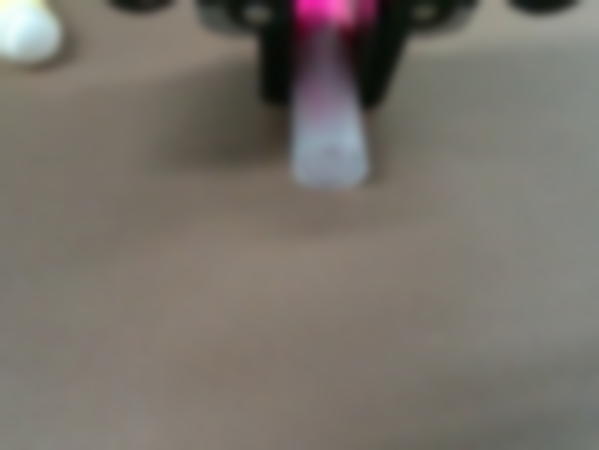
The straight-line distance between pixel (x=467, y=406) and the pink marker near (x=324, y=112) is 2.7 inches.
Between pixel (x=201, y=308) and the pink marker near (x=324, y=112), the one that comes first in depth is pixel (x=201, y=308).
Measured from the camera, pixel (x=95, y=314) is 4.7 inches away.
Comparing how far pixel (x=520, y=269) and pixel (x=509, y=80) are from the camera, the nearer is pixel (x=520, y=269).
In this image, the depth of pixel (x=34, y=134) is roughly 5.8 inches.
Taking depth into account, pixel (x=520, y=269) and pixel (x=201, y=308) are 2.4 inches apart.
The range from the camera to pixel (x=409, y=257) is 5.1 inches.
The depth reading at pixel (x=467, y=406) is 4.4 inches.
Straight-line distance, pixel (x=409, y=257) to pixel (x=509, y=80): 2.4 inches.
